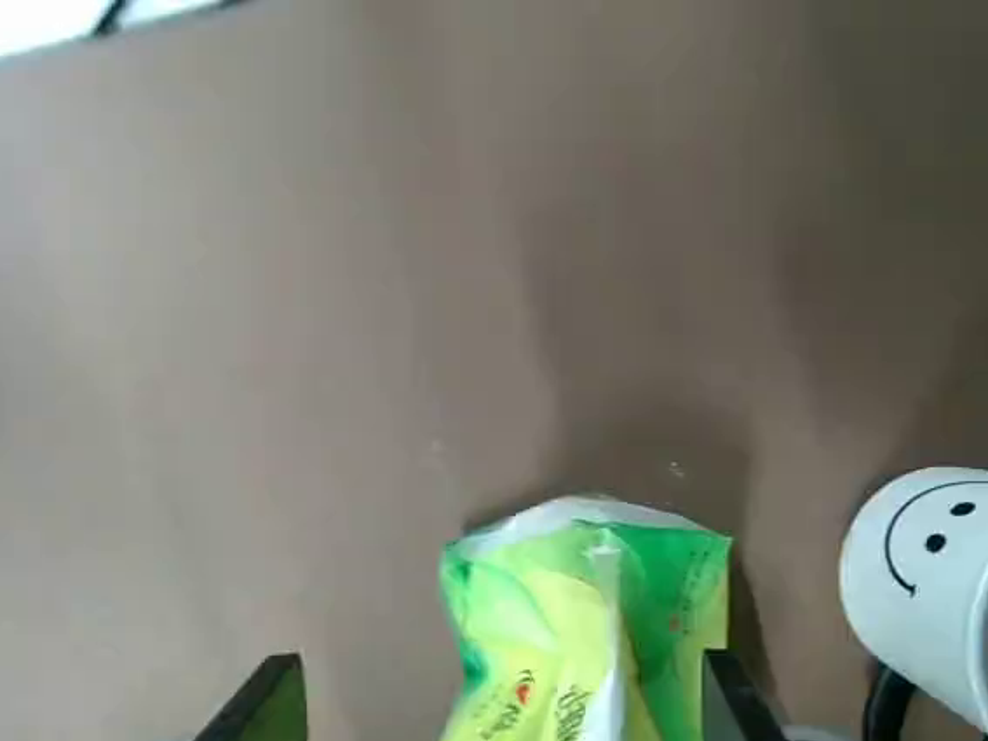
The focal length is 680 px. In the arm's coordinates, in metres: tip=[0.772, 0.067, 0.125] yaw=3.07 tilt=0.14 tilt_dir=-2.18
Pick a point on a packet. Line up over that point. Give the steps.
Packet: pixel (588, 663)
Where the gripper would land: (506, 592)
Gap right in the picture ~ 0.023 m
Gap up in the picture ~ -0.016 m
Picture right, in the arm's axes = (cos(yaw), sin(yaw)) = (cos(3.07), sin(3.07)) = (-0.997, 0.072)
Picture up, in the arm's axes = (-sin(yaw), cos(yaw)) = (-0.072, -0.997)
Move = gap right * picture right + gap up * picture up = 0.023 * (-0.997, 0.072) + (-0.016) * (-0.072, -0.997) = (-0.022, 0.018) m
Goal = tip + move = (0.772, 0.067) + (-0.022, 0.018) = (0.750, 0.085) m
Distance to move = sqrt((-0.022)**2 + 0.018**2) = 0.028 m
Lined up before moving (within 0.02 m)? 0.028 >= 0.02, so no
